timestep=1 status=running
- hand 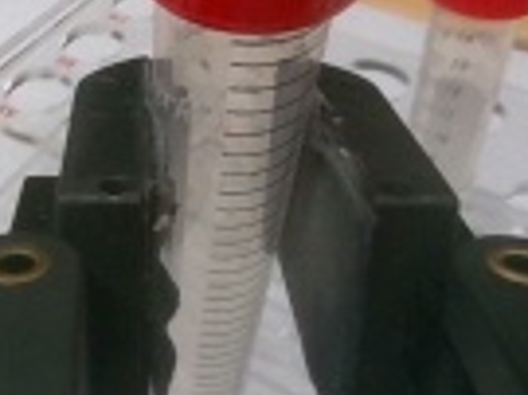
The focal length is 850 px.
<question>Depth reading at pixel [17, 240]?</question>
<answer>72mm.</answer>
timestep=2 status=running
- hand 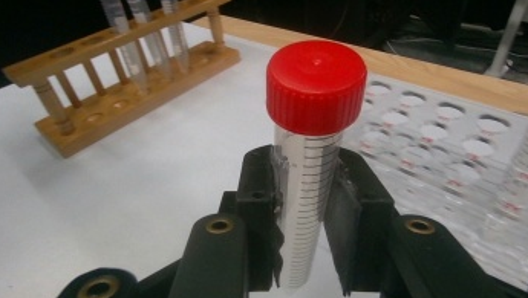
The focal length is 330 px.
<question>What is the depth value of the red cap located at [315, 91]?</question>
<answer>52mm.</answer>
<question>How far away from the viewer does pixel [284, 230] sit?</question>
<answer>87mm.</answer>
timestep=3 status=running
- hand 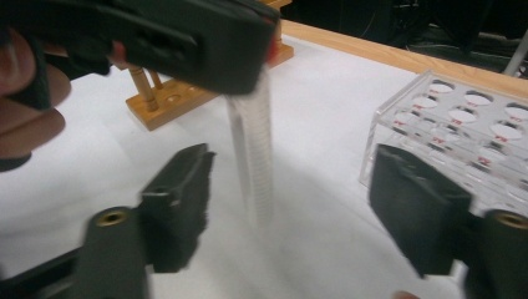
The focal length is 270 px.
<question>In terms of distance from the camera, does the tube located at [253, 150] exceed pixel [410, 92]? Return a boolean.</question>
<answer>False</answer>
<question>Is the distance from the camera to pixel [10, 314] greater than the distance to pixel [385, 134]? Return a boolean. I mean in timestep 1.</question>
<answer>False</answer>
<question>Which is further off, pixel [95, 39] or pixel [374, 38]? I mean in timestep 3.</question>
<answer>Pixel [374, 38].</answer>
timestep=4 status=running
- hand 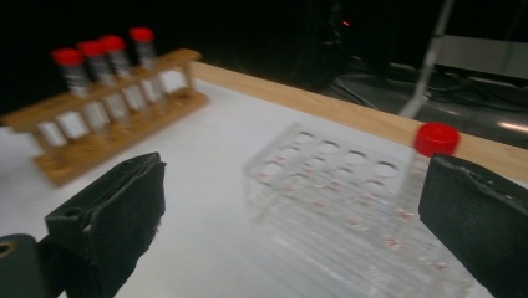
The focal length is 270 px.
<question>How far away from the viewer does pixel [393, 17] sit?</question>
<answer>1367mm.</answer>
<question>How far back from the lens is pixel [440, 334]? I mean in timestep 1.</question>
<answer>80mm.</answer>
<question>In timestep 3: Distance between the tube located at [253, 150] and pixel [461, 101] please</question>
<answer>163mm.</answer>
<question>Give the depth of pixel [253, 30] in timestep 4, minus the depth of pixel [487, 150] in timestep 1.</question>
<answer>1274mm.</answer>
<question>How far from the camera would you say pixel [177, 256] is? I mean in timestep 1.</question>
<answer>88mm.</answer>
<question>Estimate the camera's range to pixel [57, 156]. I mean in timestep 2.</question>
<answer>324mm.</answer>
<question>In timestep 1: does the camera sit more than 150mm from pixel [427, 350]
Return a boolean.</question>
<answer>False</answer>
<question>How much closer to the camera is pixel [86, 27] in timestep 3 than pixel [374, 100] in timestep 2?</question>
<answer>153mm.</answer>
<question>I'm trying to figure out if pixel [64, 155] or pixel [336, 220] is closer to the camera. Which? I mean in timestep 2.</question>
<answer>Pixel [336, 220].</answer>
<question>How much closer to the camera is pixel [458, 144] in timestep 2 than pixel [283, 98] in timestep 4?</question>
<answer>305mm.</answer>
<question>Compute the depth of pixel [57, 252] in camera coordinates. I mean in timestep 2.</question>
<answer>236mm.</answer>
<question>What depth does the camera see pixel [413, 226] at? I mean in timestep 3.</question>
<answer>74mm.</answer>
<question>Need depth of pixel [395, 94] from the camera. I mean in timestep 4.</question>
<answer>1667mm.</answer>
